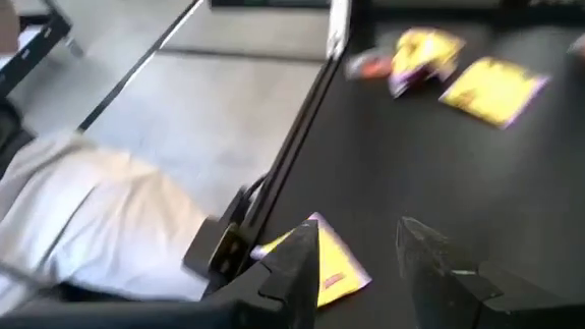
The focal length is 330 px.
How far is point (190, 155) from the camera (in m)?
1.536
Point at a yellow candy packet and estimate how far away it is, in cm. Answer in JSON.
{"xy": [495, 87], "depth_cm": 37.7}
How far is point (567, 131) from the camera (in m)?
0.334
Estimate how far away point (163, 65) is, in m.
2.013
